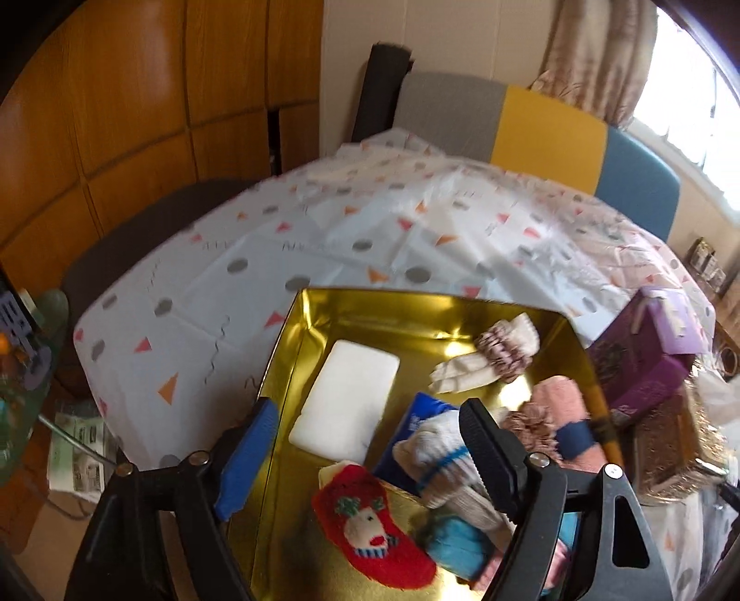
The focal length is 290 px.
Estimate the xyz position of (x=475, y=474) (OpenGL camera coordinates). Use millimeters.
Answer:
(57, -81, -128)

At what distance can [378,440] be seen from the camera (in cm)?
20.7

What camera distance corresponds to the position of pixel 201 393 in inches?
8.90

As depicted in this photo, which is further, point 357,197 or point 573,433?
point 357,197

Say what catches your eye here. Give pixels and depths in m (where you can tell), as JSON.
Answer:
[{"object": "dark blue band", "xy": [574, 437]}, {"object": "blue packet", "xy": [416, 416]}, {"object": "gold tray", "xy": [370, 301], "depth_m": 0.266}, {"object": "pink towel", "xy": [560, 402], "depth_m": 0.188}, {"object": "brownish scrunchie", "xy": [527, 426], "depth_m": 0.176}]

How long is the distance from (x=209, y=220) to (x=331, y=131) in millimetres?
1101

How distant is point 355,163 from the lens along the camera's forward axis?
71.9cm

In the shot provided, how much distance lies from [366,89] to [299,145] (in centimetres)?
43.1

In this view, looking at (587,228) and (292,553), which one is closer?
(292,553)

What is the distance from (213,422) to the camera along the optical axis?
0.208m

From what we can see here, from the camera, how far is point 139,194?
571 millimetres

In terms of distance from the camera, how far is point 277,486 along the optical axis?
0.580 ft

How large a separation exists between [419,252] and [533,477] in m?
0.347

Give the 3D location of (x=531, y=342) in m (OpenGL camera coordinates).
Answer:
(0.150, -0.018, -0.230)

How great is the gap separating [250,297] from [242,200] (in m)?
0.337

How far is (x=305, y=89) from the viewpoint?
978 mm

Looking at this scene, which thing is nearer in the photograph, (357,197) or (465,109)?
(357,197)

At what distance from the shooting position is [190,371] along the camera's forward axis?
0.241 m
